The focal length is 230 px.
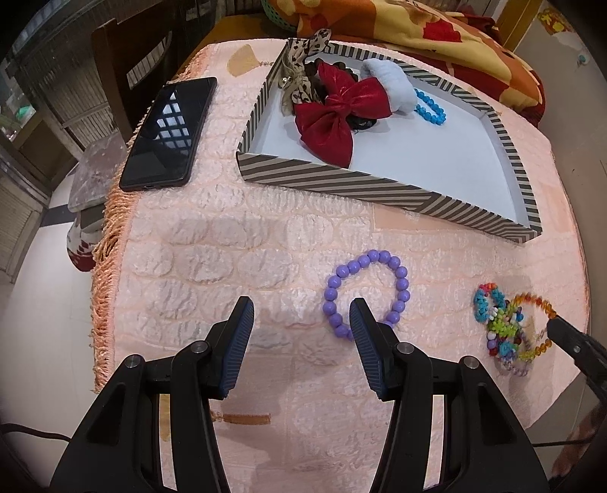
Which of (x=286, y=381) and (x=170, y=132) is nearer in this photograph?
(x=286, y=381)

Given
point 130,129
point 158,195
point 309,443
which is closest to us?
point 309,443

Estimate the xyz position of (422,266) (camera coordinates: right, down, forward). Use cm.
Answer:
(9.9, 1.5, 17.2)

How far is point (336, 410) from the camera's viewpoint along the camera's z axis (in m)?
0.134

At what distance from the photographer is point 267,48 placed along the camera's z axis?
233mm

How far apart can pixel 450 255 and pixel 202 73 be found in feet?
1.151

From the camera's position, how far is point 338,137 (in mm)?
183

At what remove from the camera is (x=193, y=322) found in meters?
0.145

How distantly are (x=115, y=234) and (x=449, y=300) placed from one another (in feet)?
0.958

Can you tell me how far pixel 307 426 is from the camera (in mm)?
129

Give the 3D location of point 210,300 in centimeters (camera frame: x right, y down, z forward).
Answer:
(-6.2, 3.6, 15.1)

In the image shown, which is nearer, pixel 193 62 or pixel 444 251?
pixel 444 251

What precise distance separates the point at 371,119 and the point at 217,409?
0.906ft

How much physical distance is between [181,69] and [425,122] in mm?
354

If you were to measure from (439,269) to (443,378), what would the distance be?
13.2 cm

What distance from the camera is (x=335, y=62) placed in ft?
0.732

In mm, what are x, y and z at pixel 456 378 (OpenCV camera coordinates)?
(56, 47, 61)

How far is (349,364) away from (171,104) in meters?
0.304

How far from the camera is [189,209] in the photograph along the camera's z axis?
0.169m

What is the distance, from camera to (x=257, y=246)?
166 millimetres

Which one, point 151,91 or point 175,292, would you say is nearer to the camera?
point 175,292

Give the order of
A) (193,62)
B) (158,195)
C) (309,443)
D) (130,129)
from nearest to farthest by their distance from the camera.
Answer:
(309,443) → (158,195) → (193,62) → (130,129)

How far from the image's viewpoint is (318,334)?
151mm
